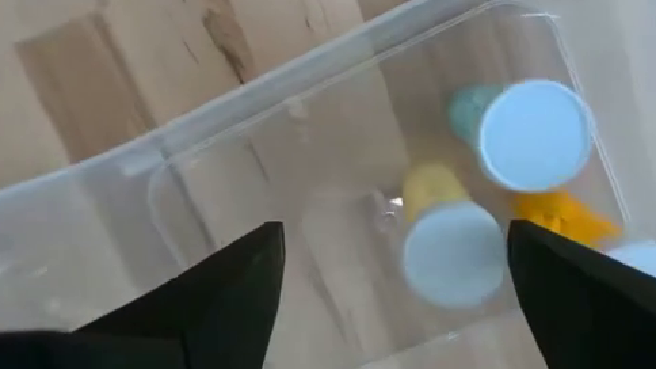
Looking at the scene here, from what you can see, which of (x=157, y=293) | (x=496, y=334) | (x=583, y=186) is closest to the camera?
(x=157, y=293)

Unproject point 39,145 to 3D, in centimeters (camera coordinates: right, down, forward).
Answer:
(-11.8, -1.6, 18.7)

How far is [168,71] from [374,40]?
8.0 cm

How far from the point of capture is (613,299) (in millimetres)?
65

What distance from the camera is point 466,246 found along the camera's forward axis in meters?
0.107

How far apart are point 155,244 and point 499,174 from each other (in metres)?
0.148

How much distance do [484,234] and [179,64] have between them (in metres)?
0.129

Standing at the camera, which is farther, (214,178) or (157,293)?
(214,178)

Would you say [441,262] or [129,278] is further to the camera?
[129,278]

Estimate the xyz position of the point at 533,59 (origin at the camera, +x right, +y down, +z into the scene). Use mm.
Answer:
(75, -46, 153)

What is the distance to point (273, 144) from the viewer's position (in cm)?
17.4

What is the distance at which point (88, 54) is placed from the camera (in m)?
0.174

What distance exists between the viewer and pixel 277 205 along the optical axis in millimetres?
181

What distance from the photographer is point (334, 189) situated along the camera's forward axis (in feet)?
0.577

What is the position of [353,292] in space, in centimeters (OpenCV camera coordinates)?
(1.1, 4.5, 18.7)

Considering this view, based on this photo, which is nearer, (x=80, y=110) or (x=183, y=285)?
(x=183, y=285)

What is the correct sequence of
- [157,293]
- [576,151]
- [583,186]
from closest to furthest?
[157,293] → [576,151] → [583,186]

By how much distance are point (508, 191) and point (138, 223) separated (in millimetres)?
152

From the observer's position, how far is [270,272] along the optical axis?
0.095 meters

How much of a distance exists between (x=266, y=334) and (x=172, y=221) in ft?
0.357

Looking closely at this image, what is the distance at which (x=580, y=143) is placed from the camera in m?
0.097

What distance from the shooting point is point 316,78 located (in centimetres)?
16.5

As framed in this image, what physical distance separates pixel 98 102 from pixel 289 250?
0.316ft
